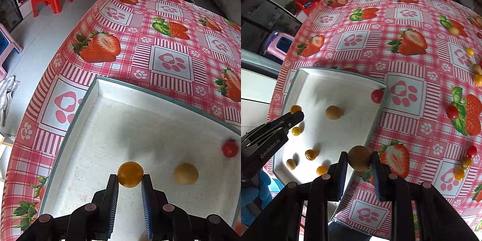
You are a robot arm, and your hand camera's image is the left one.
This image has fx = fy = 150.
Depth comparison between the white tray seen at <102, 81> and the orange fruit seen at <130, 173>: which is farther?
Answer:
The white tray is further away.
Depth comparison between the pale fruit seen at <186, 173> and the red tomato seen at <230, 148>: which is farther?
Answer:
The red tomato is further away.
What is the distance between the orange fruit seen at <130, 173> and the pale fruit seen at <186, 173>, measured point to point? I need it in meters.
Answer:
Somewhere around 0.067 m.
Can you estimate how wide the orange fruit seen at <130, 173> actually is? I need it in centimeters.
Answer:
About 2.0 cm.
